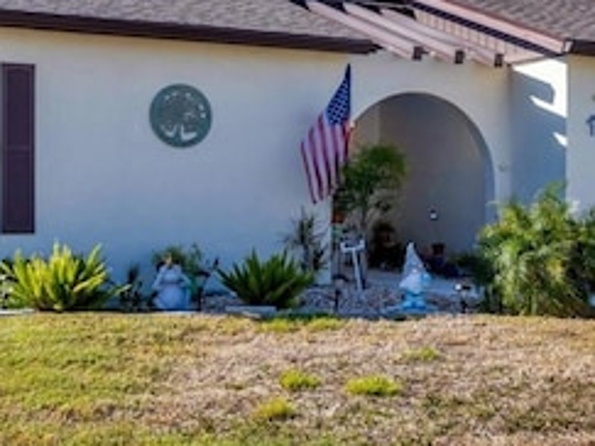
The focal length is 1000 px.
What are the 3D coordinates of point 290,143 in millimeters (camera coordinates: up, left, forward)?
(990, 72, 12578)

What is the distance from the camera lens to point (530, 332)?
8.78 meters

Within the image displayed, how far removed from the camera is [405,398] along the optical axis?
250 inches

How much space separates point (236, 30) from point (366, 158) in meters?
2.57

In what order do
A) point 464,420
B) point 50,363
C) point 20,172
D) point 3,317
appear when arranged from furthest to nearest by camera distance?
point 20,172
point 3,317
point 50,363
point 464,420

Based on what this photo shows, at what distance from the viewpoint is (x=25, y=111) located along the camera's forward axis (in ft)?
37.9

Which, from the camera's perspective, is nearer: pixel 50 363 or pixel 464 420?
pixel 464 420

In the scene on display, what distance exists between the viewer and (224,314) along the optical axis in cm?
1001

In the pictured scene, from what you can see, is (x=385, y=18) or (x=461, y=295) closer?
(x=461, y=295)

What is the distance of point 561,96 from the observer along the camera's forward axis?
12806mm

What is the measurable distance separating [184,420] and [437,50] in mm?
8442

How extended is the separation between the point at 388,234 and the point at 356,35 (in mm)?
4497

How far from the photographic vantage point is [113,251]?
472 inches

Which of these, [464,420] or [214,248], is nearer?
[464,420]

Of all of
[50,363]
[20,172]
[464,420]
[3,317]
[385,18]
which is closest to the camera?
[464,420]

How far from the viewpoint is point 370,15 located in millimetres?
15212

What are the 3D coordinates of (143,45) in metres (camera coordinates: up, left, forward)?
(2.07, 1.76, 12.03)

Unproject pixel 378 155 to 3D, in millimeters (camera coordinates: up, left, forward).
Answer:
(912, -1100, 13543)

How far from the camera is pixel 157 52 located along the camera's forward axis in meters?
12.1

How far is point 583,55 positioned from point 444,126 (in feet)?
10.7

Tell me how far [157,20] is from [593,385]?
23.5ft

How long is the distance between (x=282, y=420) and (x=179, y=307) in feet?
16.1

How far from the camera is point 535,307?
32.5ft
